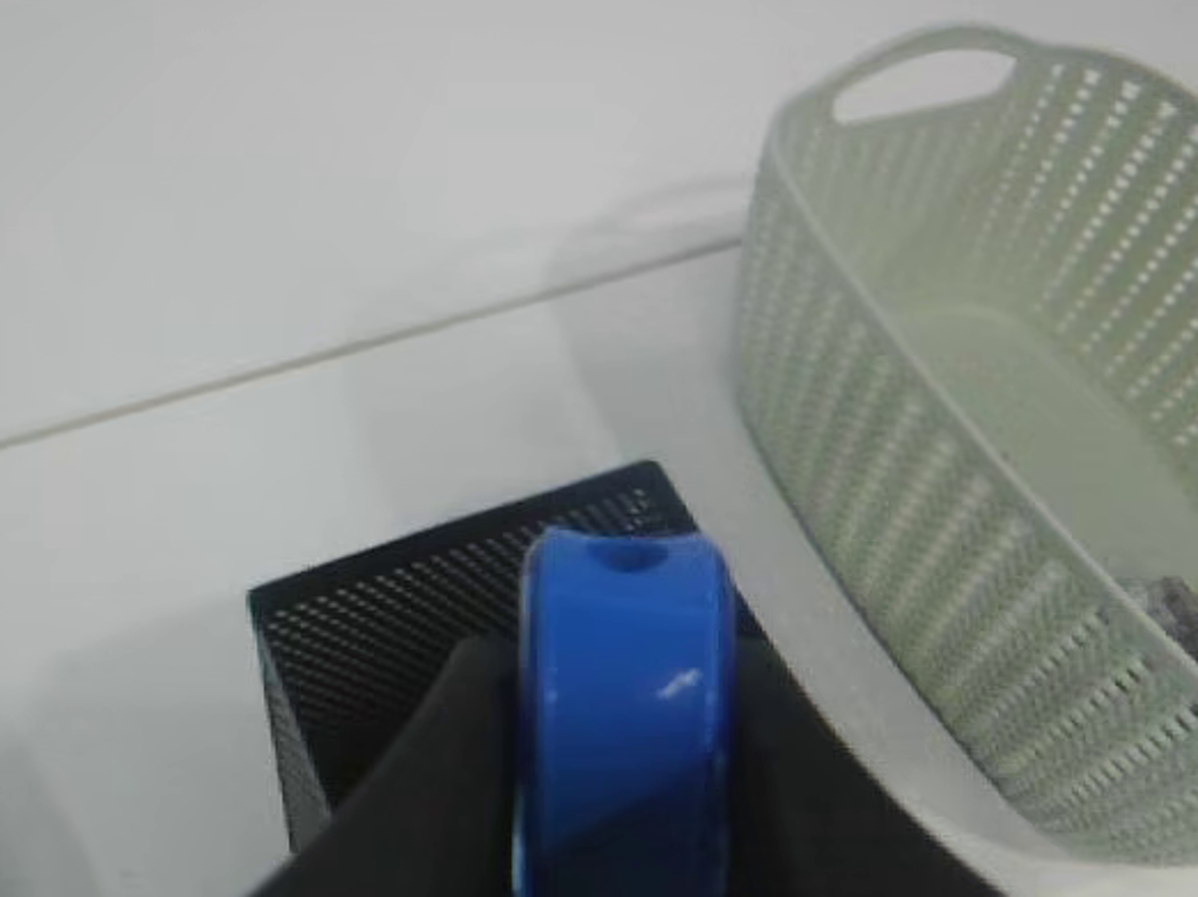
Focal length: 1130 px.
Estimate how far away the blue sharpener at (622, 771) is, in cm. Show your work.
Actual size ≈ 1.8 cm
Edge pixels: (518, 768), (729, 776)
Apparent size = √((729 − 518)² + (776 − 768)²) = 211 px
Depth = focal length × actual size / apparent size = 1130 × 1.8 / 211 = 9.6 cm
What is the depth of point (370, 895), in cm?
7.4
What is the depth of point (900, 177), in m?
0.355
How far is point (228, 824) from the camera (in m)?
0.251
